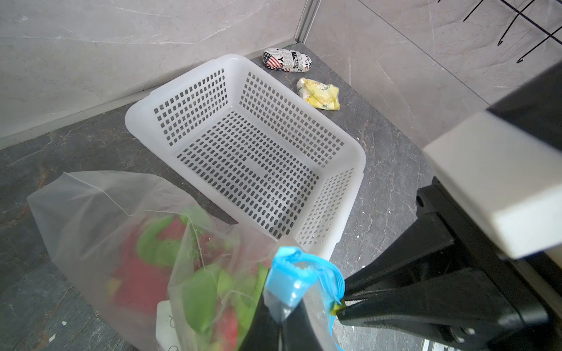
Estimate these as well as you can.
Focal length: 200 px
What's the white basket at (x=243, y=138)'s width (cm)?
35.2 cm
